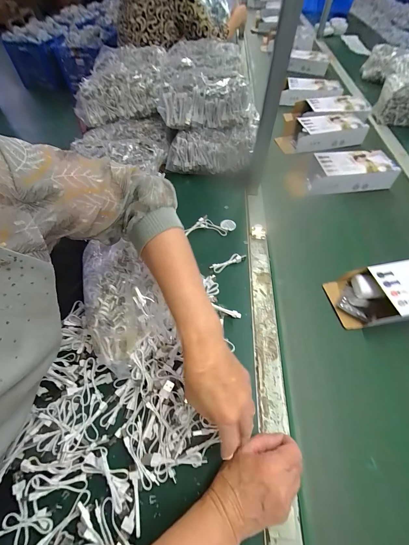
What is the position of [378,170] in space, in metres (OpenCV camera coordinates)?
(0.424, -0.249, 0.591)

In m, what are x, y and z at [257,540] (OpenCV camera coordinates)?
(0.061, 0.310, 0.280)

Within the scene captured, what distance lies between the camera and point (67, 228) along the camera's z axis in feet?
0.775

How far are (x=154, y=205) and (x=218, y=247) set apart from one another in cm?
26.8

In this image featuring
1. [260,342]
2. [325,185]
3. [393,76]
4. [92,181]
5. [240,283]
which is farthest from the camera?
[393,76]

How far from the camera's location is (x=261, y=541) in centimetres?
28.0

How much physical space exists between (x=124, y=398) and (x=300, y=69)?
4.500 ft

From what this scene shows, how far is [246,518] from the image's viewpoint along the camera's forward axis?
0.259 meters

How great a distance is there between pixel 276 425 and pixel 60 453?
286mm

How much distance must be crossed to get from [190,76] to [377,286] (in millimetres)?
612

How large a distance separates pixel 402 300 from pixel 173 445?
1.372 ft

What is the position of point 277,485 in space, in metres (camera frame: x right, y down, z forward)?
(0.079, 0.230, 0.261)

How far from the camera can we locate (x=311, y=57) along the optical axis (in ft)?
3.382

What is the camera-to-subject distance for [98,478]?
1.013ft

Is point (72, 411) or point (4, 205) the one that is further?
point (72, 411)

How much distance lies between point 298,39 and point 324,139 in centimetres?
85.7

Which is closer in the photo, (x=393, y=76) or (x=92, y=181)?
(x=92, y=181)

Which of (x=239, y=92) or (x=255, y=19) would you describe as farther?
(x=255, y=19)

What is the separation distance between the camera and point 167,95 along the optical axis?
54.9 cm

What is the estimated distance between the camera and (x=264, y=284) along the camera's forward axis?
1.540 feet

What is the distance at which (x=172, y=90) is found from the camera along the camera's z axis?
1.784ft

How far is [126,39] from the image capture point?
3.417 feet

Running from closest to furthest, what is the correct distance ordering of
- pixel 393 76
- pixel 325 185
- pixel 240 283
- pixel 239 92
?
pixel 240 283 → pixel 239 92 → pixel 325 185 → pixel 393 76
